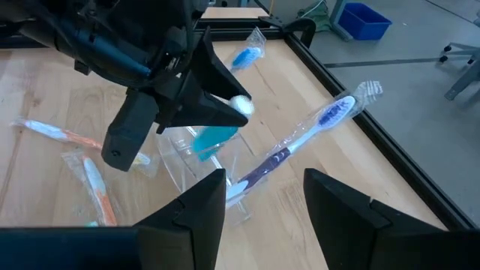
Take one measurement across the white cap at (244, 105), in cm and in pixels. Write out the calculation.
Physical size ≈ 2.5 cm
Endpoints: (232, 97), (253, 111)
Size in pixels = √((253 − 232)² + (111 − 97)²) = 25 px
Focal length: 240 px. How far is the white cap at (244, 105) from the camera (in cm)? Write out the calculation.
Depth = focal length × physical size ÷ size in pixels = 240 × 2.5 ÷ 25 = 24.0 cm
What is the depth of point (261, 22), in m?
0.589
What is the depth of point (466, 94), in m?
2.292
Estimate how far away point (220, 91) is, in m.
0.242
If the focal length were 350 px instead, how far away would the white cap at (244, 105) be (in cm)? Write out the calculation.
Depth = focal length × physical size ÷ size in pixels = 350 × 2.5 ÷ 25 = 35.0 cm
